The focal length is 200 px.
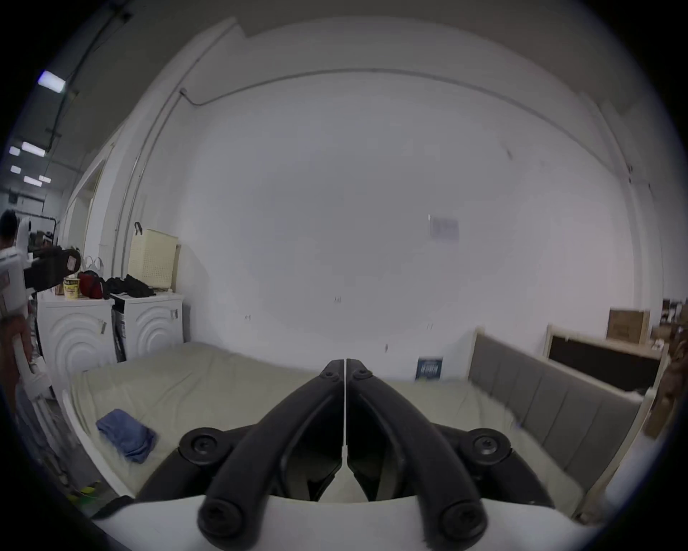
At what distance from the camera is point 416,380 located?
47.00 inches

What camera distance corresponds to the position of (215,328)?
136.8 centimetres

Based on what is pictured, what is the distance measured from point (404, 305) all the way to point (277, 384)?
88.2cm

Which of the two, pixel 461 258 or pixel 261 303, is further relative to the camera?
pixel 261 303

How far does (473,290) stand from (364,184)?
3.406 feet

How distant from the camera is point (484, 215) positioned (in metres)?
1.21

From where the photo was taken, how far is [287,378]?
1045mm

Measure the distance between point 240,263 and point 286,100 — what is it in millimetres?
1630

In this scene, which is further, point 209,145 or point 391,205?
point 209,145

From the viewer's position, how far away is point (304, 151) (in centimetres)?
137.6

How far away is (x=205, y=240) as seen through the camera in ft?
4.68

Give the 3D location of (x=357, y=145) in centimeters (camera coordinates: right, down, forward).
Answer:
(10.0, -98.7, 133.7)

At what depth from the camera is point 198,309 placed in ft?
4.59

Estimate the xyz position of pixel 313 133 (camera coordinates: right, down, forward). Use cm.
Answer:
(-24.8, -115.4, 138.0)

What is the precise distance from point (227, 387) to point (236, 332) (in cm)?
61.5

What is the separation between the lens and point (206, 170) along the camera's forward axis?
4.858 feet
